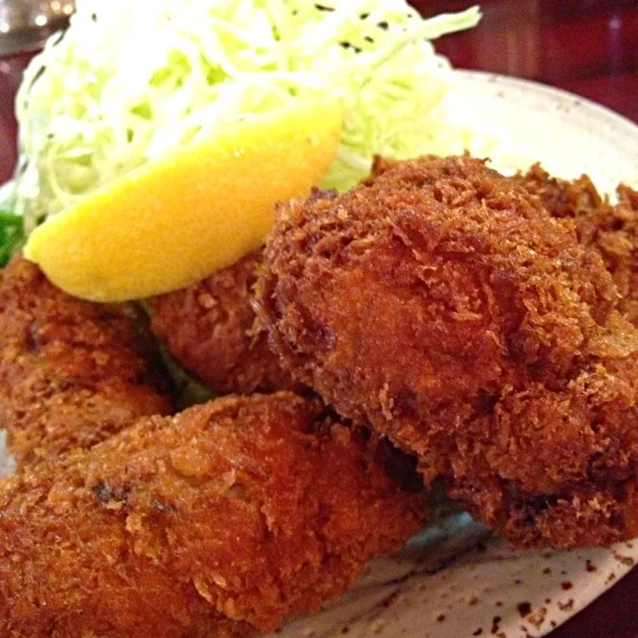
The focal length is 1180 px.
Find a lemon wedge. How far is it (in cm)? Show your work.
Location: (187, 208)
Opposite edges: (49, 277), (341, 126)
Size in the image = √((341 - 49)² + (277 - 126)²) = 329 px
Physical size ≈ 7.0 cm
Distance = focal length × physical size / size in the image = 1180 × 7.0 / 329 = 25.1 cm
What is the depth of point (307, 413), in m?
0.23
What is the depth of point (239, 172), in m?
0.25
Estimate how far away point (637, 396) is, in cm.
20.1
